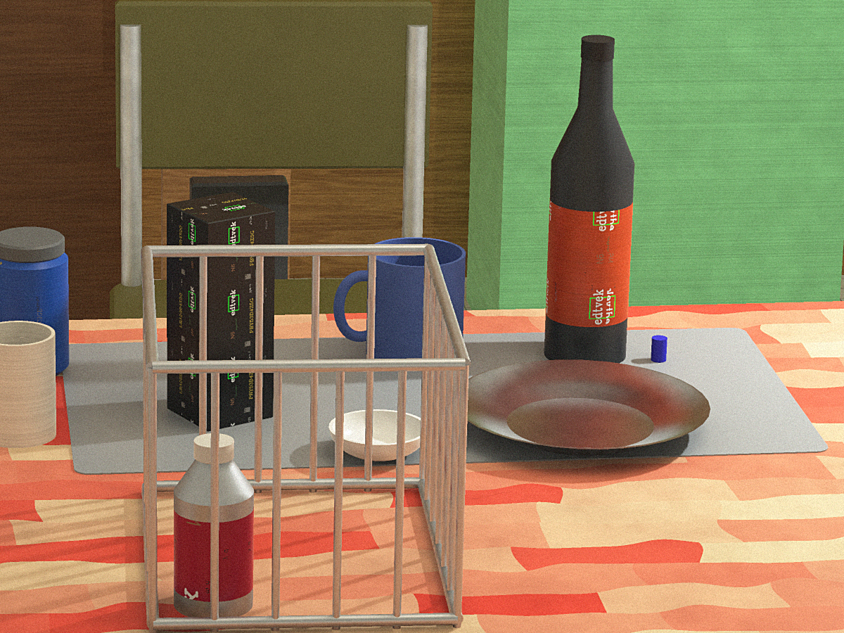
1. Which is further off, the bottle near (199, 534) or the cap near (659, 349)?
the cap
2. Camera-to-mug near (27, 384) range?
2.80 metres
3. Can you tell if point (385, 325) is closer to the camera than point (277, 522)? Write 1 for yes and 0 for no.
0
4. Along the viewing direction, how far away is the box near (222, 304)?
2.83 metres
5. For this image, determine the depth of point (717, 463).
2.82 metres
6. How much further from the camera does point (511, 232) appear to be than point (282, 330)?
2.39 metres
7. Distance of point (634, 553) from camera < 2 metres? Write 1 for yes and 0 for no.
0
